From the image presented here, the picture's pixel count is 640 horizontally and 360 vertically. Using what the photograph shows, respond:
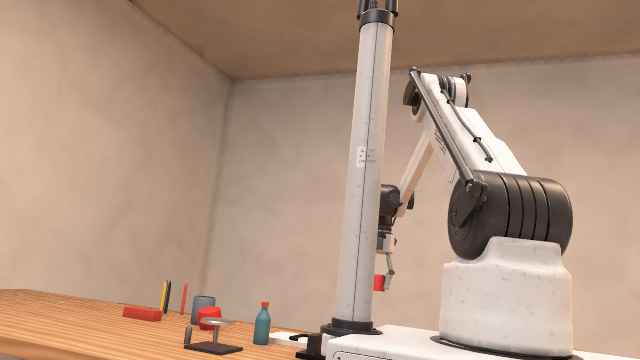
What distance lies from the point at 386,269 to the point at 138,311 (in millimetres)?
2412

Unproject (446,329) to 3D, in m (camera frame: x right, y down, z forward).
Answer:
(0.169, 0.199, 0.619)

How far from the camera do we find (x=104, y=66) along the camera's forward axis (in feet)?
11.37

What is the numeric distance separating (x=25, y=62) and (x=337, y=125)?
2566 mm

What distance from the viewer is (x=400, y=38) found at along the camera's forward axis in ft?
12.54

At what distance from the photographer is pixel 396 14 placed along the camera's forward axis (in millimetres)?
746

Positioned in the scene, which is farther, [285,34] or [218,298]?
[218,298]

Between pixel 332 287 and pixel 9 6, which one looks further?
pixel 332 287

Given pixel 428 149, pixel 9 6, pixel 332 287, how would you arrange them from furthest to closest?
pixel 332 287
pixel 9 6
pixel 428 149

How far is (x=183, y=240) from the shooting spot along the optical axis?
435.9 centimetres

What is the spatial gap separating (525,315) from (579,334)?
134.58 inches

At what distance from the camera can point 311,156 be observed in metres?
4.51

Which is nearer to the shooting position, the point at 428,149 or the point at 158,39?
the point at 428,149

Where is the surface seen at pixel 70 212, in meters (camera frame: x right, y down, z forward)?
(-1.731, 0.225, 3.221)

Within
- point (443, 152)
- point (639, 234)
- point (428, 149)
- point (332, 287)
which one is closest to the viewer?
point (443, 152)

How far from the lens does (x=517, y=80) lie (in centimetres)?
396.2

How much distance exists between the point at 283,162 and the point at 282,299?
51.84 inches

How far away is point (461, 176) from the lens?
2.022 feet

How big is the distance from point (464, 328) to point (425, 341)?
0.186ft

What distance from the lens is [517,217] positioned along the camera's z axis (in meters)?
0.60

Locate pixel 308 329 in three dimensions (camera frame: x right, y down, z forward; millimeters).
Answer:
(-102, 1332, 4138)

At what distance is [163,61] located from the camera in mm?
4058

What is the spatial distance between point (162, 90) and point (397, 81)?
212.9 centimetres
